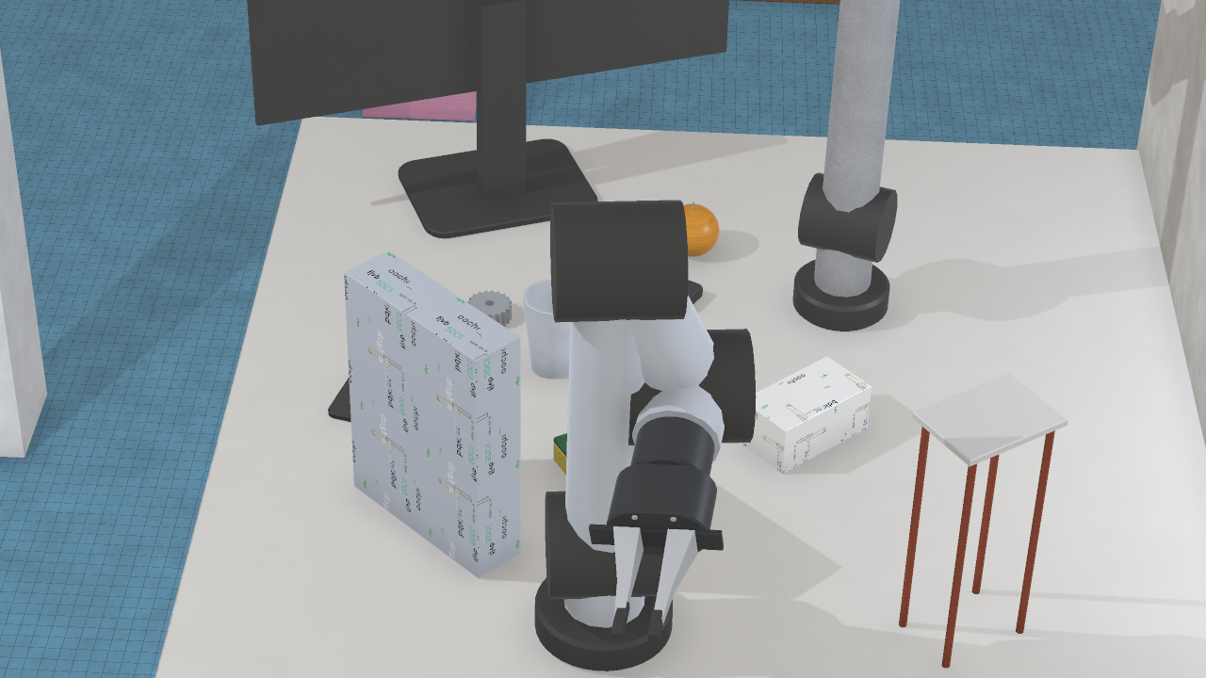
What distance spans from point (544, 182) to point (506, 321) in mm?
288

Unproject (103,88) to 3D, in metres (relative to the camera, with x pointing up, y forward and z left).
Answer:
(0.485, 5.042, 0.969)

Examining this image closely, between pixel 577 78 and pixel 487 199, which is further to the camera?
pixel 577 78

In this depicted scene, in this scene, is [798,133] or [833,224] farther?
[798,133]

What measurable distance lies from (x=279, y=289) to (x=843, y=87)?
707 millimetres

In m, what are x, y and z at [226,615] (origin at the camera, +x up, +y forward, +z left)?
(-0.276, 2.595, 0.376)

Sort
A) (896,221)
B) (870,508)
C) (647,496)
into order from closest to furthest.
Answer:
1. (647,496)
2. (870,508)
3. (896,221)

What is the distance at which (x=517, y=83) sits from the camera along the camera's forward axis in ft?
10.190

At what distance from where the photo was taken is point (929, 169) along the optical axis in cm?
328.3

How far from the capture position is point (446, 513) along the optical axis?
264.0 centimetres

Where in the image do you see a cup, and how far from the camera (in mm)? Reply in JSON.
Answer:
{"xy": [545, 332], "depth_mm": 2871}

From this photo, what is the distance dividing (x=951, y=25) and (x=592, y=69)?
2283mm

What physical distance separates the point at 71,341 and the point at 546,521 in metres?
2.046

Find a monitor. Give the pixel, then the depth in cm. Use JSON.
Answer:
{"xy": [460, 57], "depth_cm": 309.0}

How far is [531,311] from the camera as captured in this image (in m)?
2.861

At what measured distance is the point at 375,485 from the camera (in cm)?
272.5

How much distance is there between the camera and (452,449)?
2.579m

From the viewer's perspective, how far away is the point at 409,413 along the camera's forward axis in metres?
2.613

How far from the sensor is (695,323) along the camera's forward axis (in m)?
2.314
